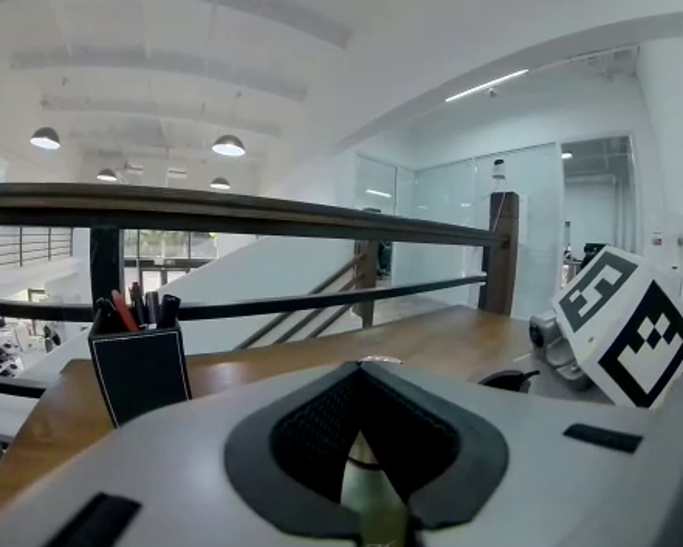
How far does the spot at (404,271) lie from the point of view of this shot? 4.89 m.
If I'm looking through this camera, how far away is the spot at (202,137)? 4.72 m.
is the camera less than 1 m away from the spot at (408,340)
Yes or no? Yes.
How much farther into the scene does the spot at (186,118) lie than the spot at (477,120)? 0.85 m.
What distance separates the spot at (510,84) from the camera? 2.33 m.
